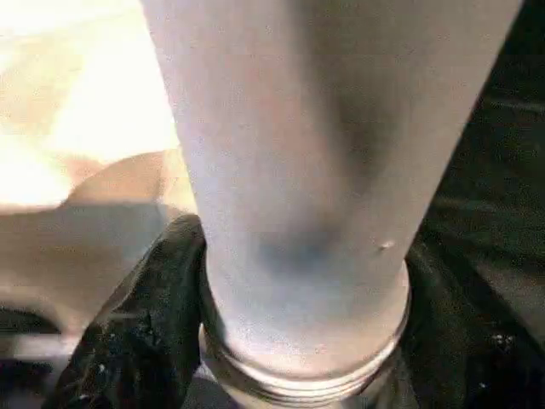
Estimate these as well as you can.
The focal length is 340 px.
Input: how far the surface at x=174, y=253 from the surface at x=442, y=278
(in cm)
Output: Roughly 6.3 centimeters in a straight line.
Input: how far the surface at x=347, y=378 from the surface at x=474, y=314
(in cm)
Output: Roughly 3.4 centimeters in a straight line.
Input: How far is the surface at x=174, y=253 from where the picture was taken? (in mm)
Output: It's about 83 millimeters away.
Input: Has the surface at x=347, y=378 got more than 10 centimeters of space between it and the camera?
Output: no
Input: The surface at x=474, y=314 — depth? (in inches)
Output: The surface at x=474, y=314 sits about 2.6 inches away.
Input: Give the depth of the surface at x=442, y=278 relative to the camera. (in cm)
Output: 7.5 centimeters or so.
